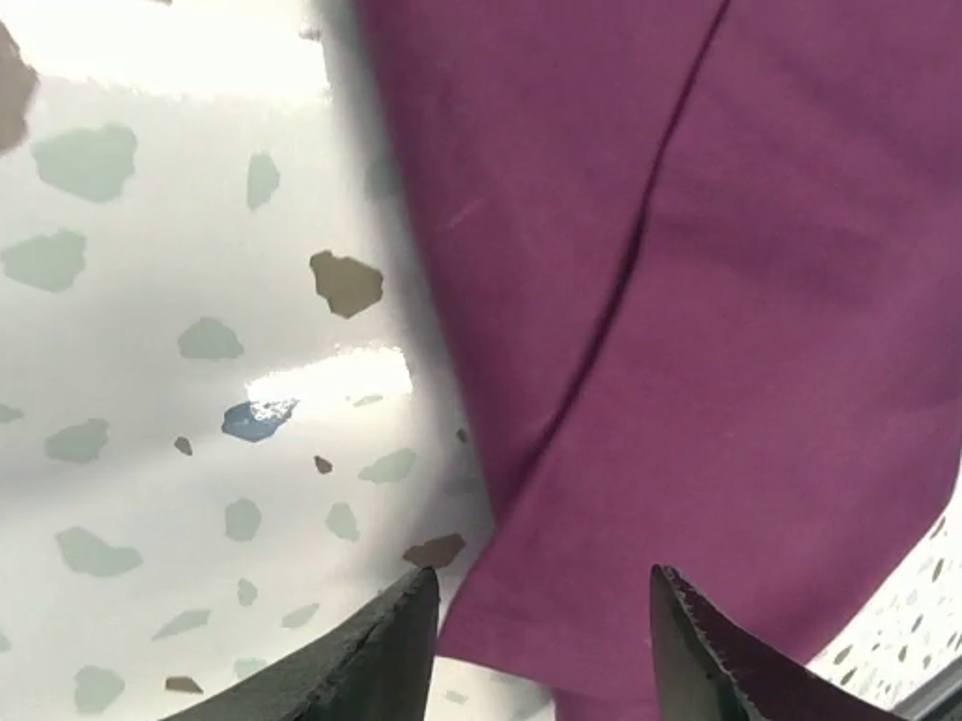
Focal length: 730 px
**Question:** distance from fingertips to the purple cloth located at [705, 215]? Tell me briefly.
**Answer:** From the end effector fingertips to the purple cloth located at [705, 215] it is 0.120 meters.

